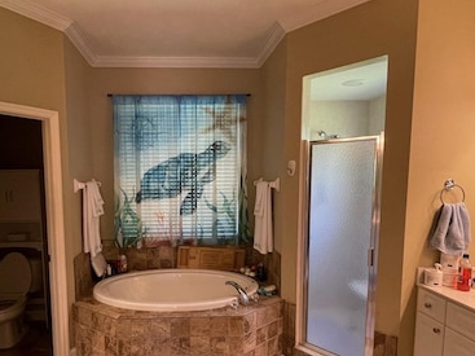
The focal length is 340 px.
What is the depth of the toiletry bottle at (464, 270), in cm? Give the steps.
Edge pixels: (466, 253), (463, 291)
True size ≈ 23.3 cm
Size in the image = √((466 − 463)² + (291 − 253)²) = 38 px
Depth = focal length × true size / size in the image = 340 × 23.3 / 38 = 208.5 cm
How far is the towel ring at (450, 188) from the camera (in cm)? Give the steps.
Edge pixels: (439, 194), (466, 194)
True size ≈ 17.1 cm
Size in the image = 466 − 439 = 27 px
Depth = focal length × true size / size in the image = 340 × 17.1 / 27 = 215.3 cm
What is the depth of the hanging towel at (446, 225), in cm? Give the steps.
Edge pixels: (451, 202), (451, 255)
True size ≈ 33.0 cm
Size in the image = 255 − 202 = 53 px
Depth = focal length × true size / size in the image = 340 × 33.0 / 53 = 211.7 cm
